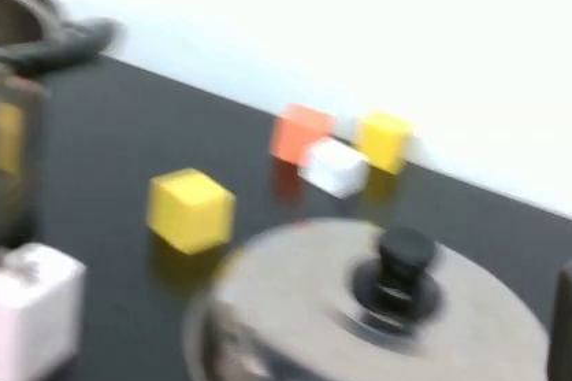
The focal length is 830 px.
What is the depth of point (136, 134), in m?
0.664
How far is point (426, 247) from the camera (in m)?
0.443
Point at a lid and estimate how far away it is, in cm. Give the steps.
Location: (333, 313)
Edge pixels: (208, 314), (531, 314)
Size in the image = 531 - 208 = 323 px
Physical size: about 18.6 cm
Depth = focal length * physical size / size in the image = 830 * 18.6 / 323 = 47.8 cm
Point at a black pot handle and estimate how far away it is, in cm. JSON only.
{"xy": [82, 40], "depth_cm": 42.6}
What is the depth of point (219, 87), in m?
0.791
